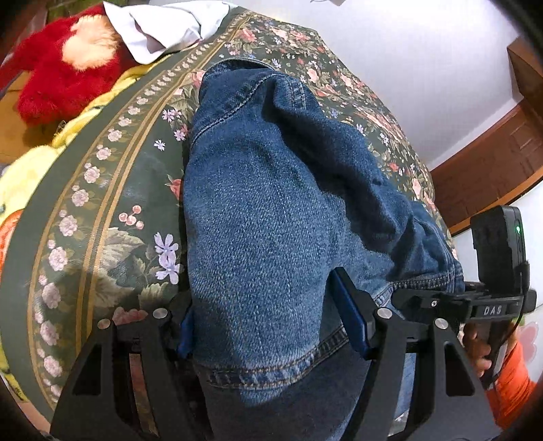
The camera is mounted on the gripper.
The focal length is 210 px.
Query: Tell me the distance from the viewpoint to the spot at (244,144). (in centimeters) Roughly is fine. Digits only.
Result: 11
Query: Which of the spot at (391,324) and the spot at (203,215) is the camera farther from?
Result: spot at (203,215)
Query: Report the point-to-point distance between the spot at (203,215) and the spot at (260,145). (in centimeters) Roughly is fine. Digits only.
Result: 5
Query: Tell me how far into the scene the spot at (192,230) sits, measured from the camera. (in centimeters) Roughly is fine. Digits only.
Result: 10
Query: Measure the spot at (391,324) to the spot at (214,342), straight line. (in centimeters) Roughly is fine. Digits only.
Result: 7
Query: how far away is the spot at (214,342) from the camera in this shot
(in centimeters) Roughly is fine. Digits only.
Result: 7
Query: What depth would a depth sensor at the camera report for the spot at (203,330) in centimeters? Roughly is fine. Digits only.
Result: 8
